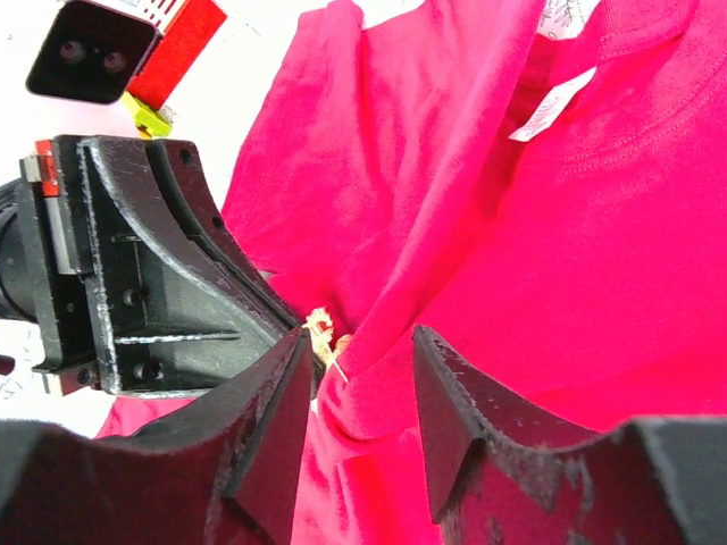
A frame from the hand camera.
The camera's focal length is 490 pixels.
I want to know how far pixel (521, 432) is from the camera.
71 mm.
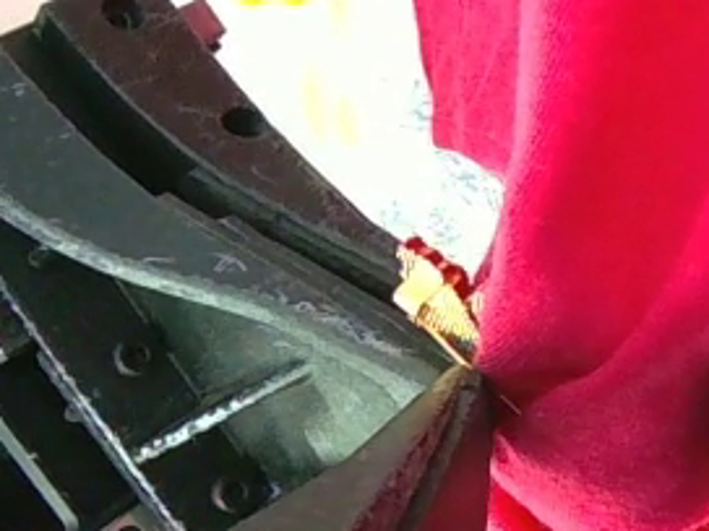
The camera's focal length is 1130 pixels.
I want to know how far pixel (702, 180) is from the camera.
128 mm.
